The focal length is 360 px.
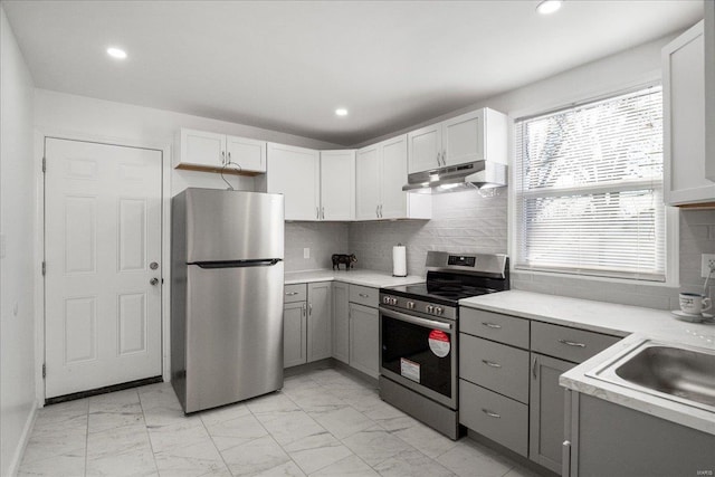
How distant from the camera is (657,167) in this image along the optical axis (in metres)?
2.16

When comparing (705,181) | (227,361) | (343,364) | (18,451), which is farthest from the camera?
(343,364)

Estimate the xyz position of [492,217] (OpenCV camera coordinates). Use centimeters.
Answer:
(111, -18, 302)

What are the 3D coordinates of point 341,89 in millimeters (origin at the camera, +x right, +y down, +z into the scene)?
(-129, -1185, 2906)

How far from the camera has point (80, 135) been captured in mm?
3014

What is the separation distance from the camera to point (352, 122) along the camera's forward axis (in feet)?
12.3

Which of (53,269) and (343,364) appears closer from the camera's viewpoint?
(53,269)

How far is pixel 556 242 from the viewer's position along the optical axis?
2.65 meters

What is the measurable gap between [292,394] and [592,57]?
11.0ft

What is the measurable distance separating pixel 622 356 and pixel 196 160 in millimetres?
3290

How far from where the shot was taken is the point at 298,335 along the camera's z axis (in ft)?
11.4

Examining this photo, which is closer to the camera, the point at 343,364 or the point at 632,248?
the point at 632,248

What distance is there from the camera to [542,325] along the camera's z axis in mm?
1973

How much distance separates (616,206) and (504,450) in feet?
5.56

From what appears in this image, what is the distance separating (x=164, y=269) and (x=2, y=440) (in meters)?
1.75

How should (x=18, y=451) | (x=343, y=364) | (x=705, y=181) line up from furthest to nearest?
(x=343, y=364) > (x=18, y=451) > (x=705, y=181)

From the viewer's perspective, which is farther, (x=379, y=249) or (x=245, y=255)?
(x=379, y=249)

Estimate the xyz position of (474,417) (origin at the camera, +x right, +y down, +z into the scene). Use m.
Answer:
(0.74, 1.13, 2.31)

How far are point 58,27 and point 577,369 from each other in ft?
9.87

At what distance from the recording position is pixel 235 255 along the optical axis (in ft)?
9.46

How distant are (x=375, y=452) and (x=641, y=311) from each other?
178cm

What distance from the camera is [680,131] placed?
169 cm

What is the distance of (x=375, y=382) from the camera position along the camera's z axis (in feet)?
10.6
